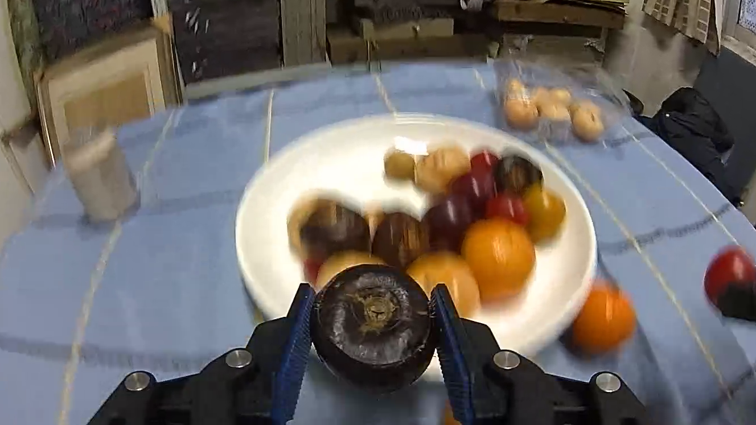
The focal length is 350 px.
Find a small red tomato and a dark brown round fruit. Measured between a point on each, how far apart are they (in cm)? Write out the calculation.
Small red tomato: pixel (506, 205), depth ≈ 22.2 cm
Dark brown round fruit: pixel (332, 228), depth ≈ 19.3 cm
Gap across the image ≈ 11.2 cm
Depth gap = 22.2 - 19.3 = 2.9 cm
Distance = √(gap across the image² + depth gap²) = √(11.2² + 2.9²) = 11.6 cm
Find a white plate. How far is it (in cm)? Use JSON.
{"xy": [339, 159], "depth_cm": 31.8}
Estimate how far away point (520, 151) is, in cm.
30.0
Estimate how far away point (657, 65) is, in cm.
110.5
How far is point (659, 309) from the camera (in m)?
0.195
